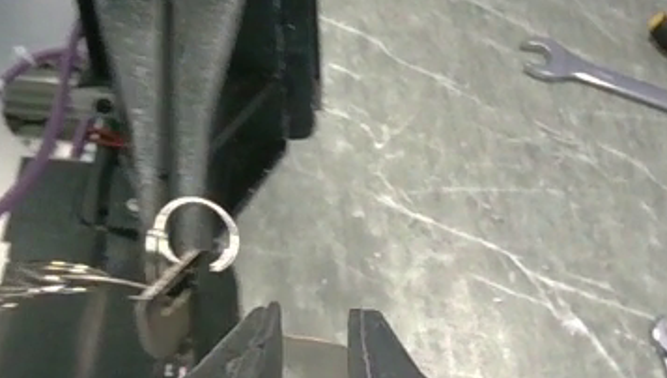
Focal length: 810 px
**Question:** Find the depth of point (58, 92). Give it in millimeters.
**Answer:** 565

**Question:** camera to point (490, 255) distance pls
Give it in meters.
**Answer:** 0.584

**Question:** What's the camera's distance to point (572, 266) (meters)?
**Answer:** 0.593

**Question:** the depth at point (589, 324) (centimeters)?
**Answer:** 56.9

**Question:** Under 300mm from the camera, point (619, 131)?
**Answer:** no

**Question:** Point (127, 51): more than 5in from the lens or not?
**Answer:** yes

